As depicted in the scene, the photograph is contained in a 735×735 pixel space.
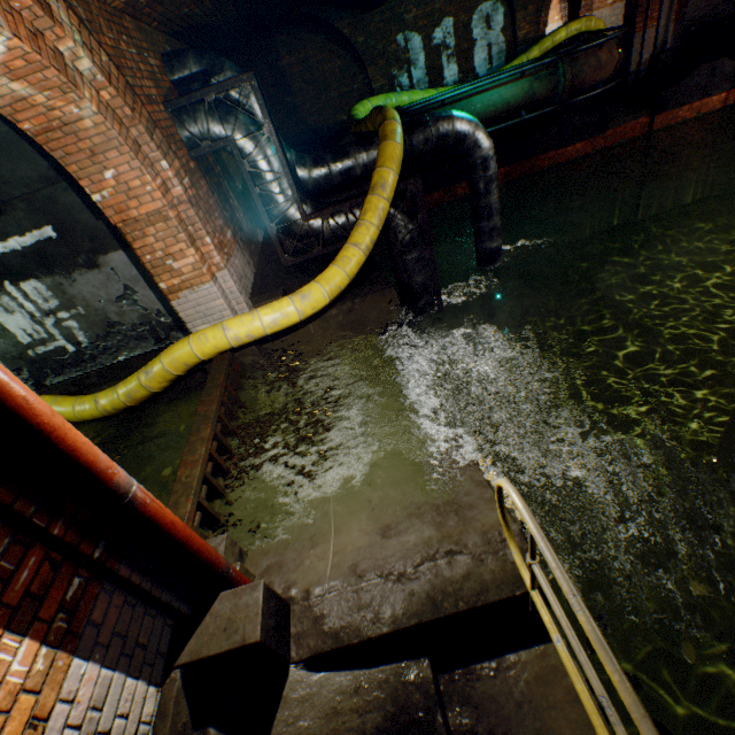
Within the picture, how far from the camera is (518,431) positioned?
9578mm

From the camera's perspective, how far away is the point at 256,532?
3.56 meters

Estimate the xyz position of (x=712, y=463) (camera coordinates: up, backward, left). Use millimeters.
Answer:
(-1782, -6828, -6412)

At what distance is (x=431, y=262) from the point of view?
711 centimetres

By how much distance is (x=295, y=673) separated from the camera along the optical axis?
2.36 m

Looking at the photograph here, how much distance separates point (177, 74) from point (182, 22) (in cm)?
149

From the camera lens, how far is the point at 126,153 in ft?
12.7

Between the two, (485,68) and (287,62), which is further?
(485,68)

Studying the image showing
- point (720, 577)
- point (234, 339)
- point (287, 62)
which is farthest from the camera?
point (287, 62)

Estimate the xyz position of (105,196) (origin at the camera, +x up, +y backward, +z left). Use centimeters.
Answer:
(192, -414, 296)

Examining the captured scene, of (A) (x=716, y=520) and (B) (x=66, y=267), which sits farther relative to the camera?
(A) (x=716, y=520)

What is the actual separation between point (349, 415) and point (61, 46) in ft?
14.6

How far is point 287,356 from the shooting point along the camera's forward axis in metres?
5.78

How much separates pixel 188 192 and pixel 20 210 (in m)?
2.11

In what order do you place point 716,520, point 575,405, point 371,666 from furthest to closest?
point 575,405
point 716,520
point 371,666

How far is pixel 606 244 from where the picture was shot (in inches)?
566

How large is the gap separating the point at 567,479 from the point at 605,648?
806cm

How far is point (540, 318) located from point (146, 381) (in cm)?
1225

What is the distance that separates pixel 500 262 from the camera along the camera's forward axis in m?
8.60

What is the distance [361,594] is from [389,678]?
1.59 ft

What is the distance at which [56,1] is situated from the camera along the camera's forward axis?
10.1 ft

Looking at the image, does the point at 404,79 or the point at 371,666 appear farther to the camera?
the point at 404,79

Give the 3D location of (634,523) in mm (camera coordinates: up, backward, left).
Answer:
(-3027, -7148, -5194)
